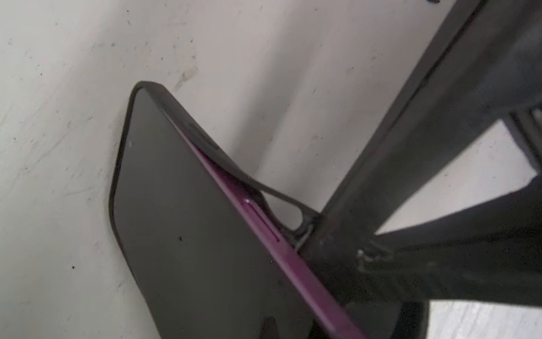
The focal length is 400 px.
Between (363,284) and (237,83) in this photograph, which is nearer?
(363,284)

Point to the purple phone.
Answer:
(223,288)

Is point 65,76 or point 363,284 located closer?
point 363,284

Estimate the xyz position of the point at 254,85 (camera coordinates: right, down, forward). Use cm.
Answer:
(-1.0, -4.3, 22.0)

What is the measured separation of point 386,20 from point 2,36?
0.760 ft

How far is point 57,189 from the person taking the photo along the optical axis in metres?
0.213

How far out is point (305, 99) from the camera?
0.712 ft

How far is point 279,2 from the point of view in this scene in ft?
0.761

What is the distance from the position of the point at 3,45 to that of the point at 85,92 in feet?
0.217

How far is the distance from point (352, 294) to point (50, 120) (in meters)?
0.197

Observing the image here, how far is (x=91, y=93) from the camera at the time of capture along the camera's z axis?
0.738ft

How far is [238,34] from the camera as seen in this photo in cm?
22.8

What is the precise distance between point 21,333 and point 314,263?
0.172 m

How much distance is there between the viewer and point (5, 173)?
0.710 ft

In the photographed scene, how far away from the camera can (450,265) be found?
95 millimetres

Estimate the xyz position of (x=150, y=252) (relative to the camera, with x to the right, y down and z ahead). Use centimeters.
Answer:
(-5.5, 3.5, 17.7)

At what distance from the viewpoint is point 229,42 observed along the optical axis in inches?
8.95

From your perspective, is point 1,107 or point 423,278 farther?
point 1,107
